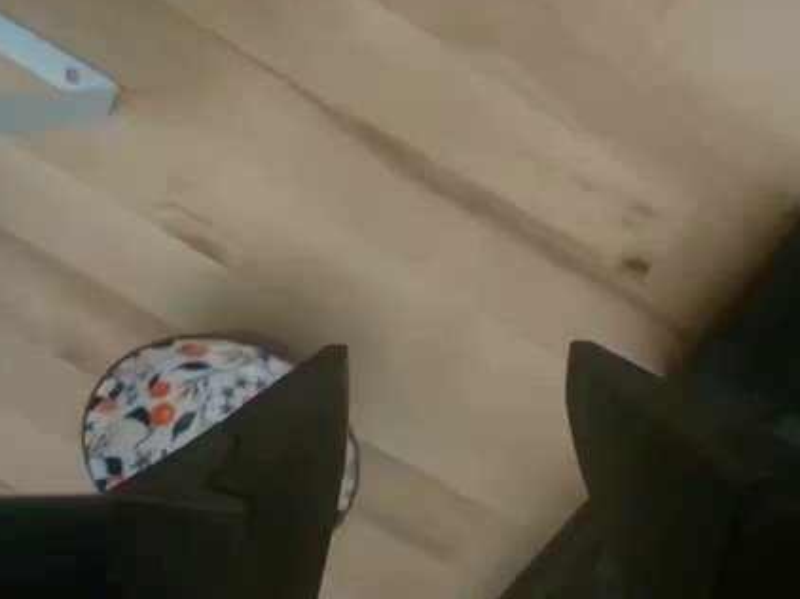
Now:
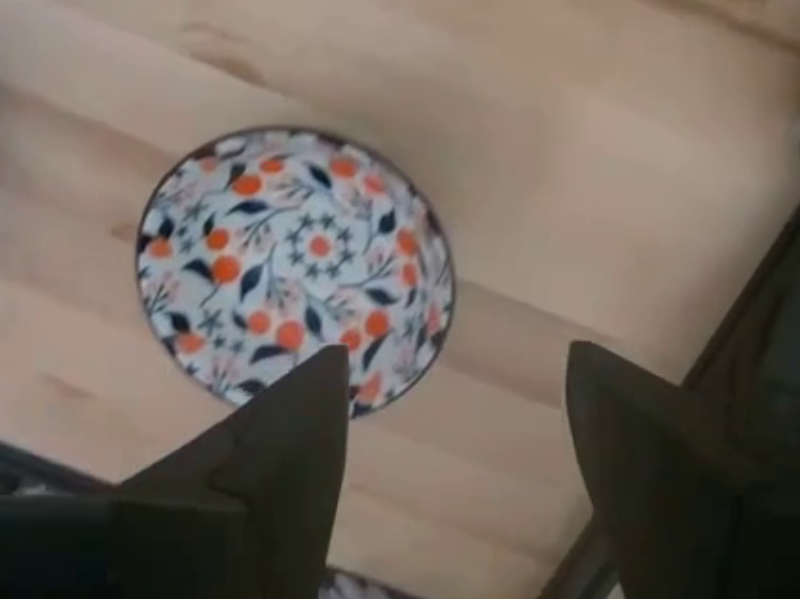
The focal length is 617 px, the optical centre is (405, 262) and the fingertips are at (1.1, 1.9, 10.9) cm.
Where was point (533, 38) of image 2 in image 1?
[456, 271]
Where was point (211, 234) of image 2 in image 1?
[154, 386]
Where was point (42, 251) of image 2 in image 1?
out of view
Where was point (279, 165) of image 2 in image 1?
[226, 342]
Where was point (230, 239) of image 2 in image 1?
[170, 390]
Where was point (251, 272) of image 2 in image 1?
[184, 417]
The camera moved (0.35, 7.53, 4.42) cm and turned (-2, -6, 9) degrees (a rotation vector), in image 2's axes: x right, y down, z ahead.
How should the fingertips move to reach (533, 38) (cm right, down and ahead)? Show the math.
In image 1: (456, 271)
Lens distortion: small
Without the rotation = (456, 271) rotated by (2, 6, -9) degrees = (521, 236)
Disparity in y = 236 − 38 = 198 px
Pixels from centre = 236 − 262 = -26 px
Depth = (focal length × move down − pixels from centre × move ahead) ÷ disparity = (617 × 7.53 − (-26) × 4.42) ÷ 198 = (4646.01 − (-114.92)) ÷ 198 = 4760.93 ÷ 198 = 24.0 cm
Right of the camera = (x − centre x) × depth ÷ focal length = (533 − 405) × 24.0 ÷ 617 = 5.0 cm
Down from the camera = (y − centre y) × depth ÷ focal length = (38 − 262) × 24.0 ÷ 617 = -8.7 cm
From the fingertips = (right, down, depth) − fingertips = (5.0, -8.7, 24.0) − (1.1, 1.9, 10.9) = (3.9, -10.6, 13.1) cm
Between the fingers? no
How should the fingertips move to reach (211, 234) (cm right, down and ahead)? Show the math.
In image 1: (154, 386)
Lens distortion: small
Without the rotation = (154, 386) rotated by (2, 6, -9) degrees = (247, 391)
Disparity in y = 391 − 234 = 157 px
Pixels from centre = 391 − 262 = 129 px
Depth = (focal length × move down − pixels from centre × move ahead) ÷ disparity = (617 × 7.53 − 129 × 4.42) ÷ 157 = (4646.01 − 570.18) ÷ 157 = 4075.83 ÷ 157 = 26.0 cm
Right of the camera = (x − centre x) × depth ÷ focal length = (211 − 405) × 26.0 ÷ 617 = -8.2 cm
Down from the camera = (y − centre y) × depth ÷ focal length = (234 − 262) × 26.0 ÷ 617 = -1.2 cm
From the fingertips = (right, down, depth) − fingertips = (-8.2, -1.2, 26.0) − (1.1, 1.9, 10.9) = (-9.3, -3.1, 15.1) cm
Between the fingers? no
